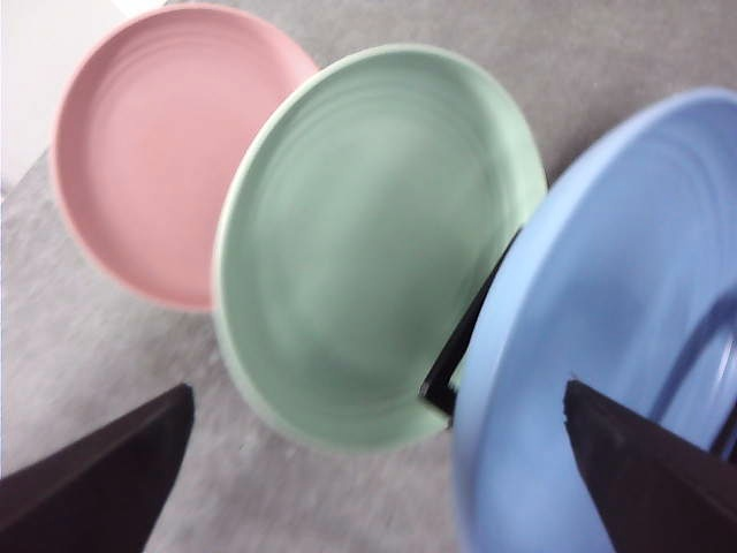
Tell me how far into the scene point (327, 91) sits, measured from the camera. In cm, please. 22.0
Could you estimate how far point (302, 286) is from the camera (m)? 0.248
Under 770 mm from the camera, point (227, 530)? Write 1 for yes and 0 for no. 1
